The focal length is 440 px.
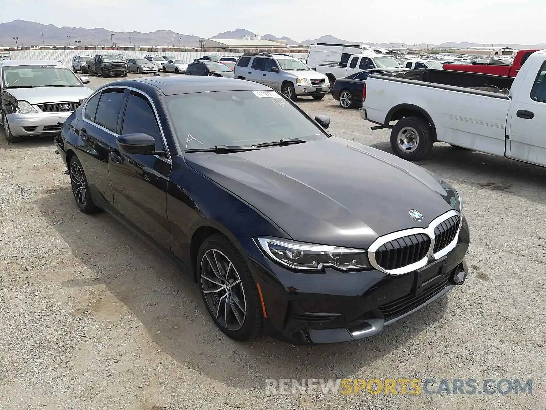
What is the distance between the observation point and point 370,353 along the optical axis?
119 inches

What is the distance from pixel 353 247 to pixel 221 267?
994 mm

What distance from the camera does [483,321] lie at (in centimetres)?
335

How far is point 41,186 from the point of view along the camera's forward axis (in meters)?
6.70

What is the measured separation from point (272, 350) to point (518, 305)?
6.81ft

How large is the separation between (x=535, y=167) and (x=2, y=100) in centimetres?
1089

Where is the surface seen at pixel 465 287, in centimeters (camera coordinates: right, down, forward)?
(169, 72, 382)

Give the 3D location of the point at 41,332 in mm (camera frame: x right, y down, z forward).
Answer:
(-1741, 957, 3287)

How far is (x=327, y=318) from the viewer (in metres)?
2.61

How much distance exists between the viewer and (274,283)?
260cm

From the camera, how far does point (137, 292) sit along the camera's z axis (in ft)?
12.5

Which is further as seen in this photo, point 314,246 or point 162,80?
point 162,80

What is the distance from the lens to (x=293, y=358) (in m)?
3.00

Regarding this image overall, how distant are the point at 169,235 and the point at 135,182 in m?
0.71

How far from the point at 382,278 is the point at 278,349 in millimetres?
956

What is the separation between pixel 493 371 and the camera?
112 inches

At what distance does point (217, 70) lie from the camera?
22.6 metres

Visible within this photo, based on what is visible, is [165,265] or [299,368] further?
[165,265]

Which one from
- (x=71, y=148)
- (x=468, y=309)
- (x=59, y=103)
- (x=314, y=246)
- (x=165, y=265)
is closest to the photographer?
(x=314, y=246)

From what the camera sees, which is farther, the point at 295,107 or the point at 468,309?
the point at 295,107

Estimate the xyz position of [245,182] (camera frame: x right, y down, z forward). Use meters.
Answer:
(-0.20, -0.16, 3.11)

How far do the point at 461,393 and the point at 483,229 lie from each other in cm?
278

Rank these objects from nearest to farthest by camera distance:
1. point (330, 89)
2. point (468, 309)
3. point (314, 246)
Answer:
point (314, 246), point (468, 309), point (330, 89)
